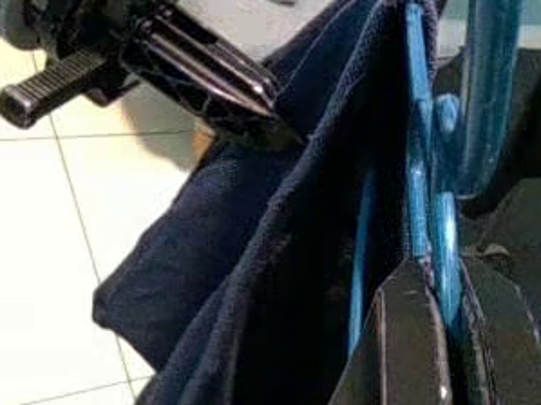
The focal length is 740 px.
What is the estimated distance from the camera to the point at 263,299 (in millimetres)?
158

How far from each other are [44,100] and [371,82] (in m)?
0.126

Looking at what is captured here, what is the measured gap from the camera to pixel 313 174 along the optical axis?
0.150 meters

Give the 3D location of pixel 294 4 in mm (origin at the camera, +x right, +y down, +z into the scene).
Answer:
(41, -337, 1249)

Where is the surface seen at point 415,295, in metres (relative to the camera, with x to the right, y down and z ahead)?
(0.017, 0.011, 0.084)

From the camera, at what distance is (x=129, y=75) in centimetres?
26.2

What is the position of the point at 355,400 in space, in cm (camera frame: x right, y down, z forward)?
(0.9, 2.0, 7.4)

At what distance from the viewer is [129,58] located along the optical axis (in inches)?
9.92

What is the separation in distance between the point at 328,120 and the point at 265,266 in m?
0.033

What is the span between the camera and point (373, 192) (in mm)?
149

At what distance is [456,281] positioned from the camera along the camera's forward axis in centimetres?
8.8

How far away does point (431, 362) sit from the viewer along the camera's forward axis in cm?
7.5

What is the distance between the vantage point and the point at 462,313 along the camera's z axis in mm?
84

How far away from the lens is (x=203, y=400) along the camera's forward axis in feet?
0.523
